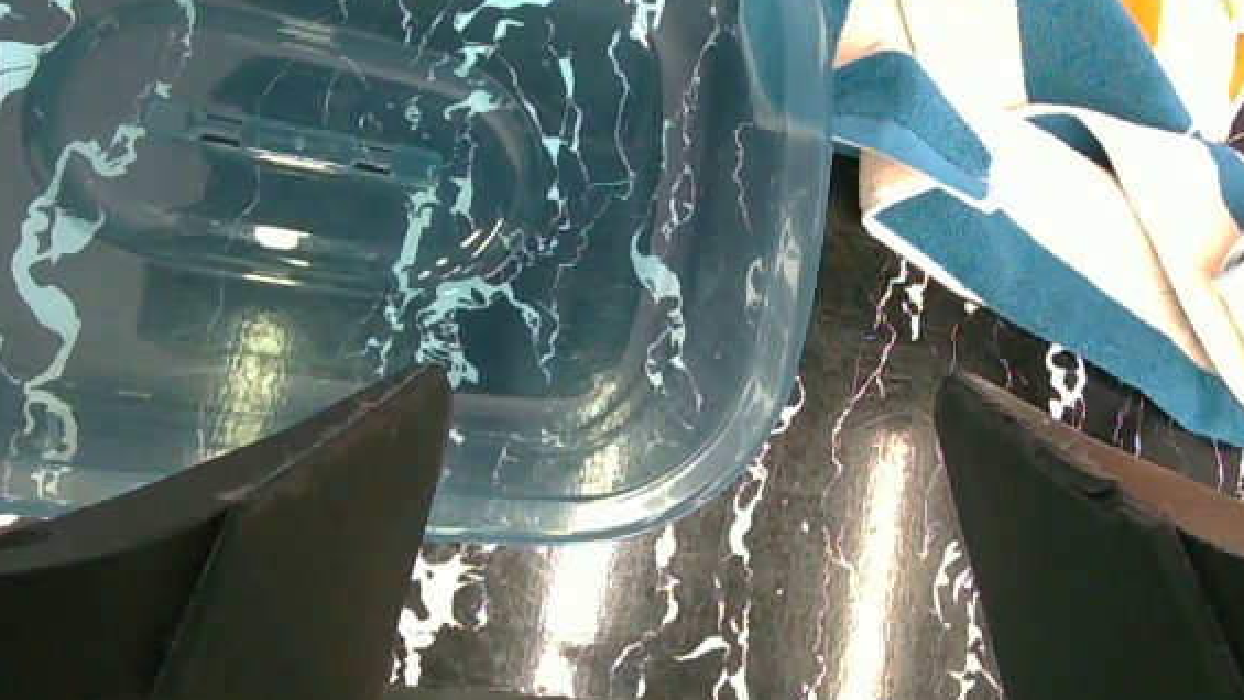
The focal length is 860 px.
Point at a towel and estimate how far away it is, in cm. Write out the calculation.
Position in the image: (1044, 170)
Endpoints: (943, 280), (1162, 64)
Size in the image = √((1162 − 943)² + (280 − 64)²) = 308 px
Physical size ≈ 15.1 cm
Depth = focal length × physical size ÷ size in the image = 860 × 15.1 ÷ 308 = 42.2 cm
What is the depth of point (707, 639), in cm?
36.4
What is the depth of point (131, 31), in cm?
31.2
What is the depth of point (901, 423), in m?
0.401
